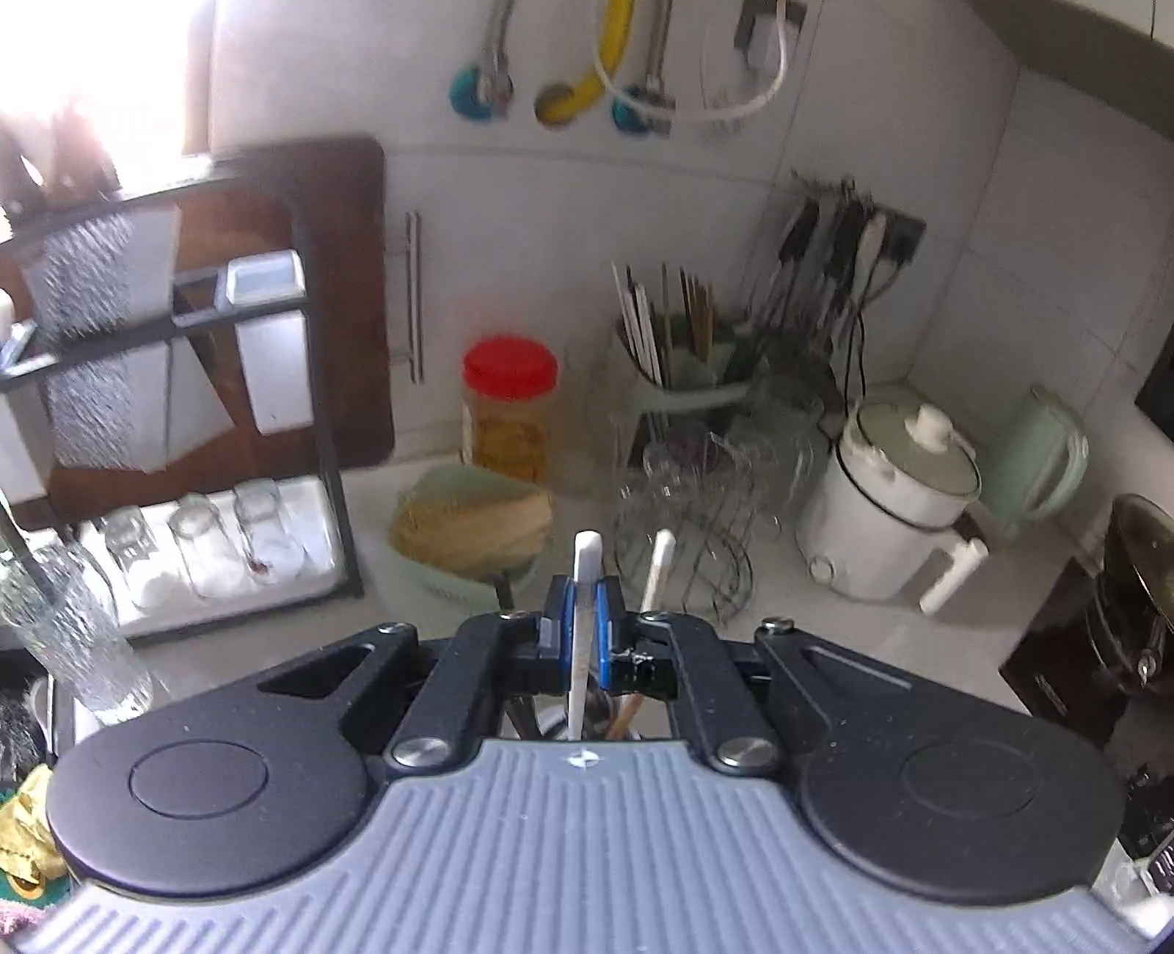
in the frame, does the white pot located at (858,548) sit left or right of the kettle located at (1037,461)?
left
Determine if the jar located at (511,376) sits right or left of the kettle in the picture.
left
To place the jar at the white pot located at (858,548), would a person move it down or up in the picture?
down
